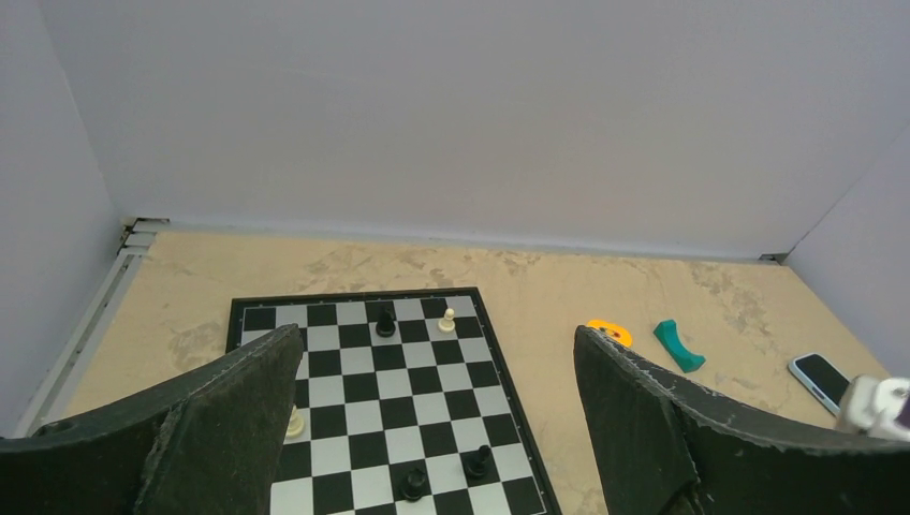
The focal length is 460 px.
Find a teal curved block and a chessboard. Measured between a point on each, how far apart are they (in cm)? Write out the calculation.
Teal curved block: pixel (690, 362), depth ≈ 63.3 cm
Chessboard: pixel (406, 397), depth ≈ 50.2 cm
Difference across the image ≈ 37.7 cm
Depth difference = 63.3 − 50.2 = 13.1 cm
Distance = √(difference across the image² + depth difference²) = √(37.7² + 13.1²) = 39.9 cm
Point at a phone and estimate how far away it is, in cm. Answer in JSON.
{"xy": [813, 370], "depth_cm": 67.3}
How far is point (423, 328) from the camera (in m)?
0.576
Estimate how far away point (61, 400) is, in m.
0.453
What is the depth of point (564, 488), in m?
0.483
